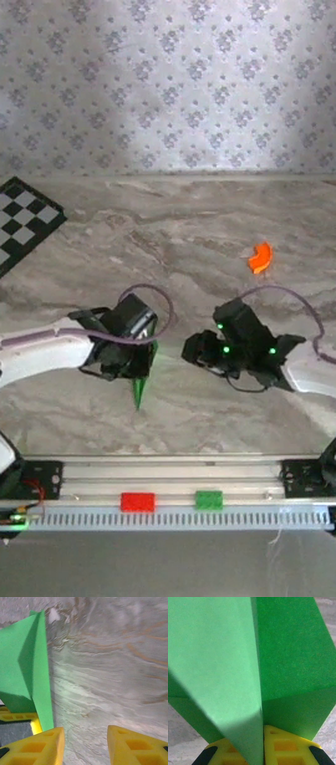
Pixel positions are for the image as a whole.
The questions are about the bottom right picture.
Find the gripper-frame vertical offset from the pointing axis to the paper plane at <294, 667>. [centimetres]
5.3 up

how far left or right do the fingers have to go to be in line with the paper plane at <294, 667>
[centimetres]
1.2 to the right

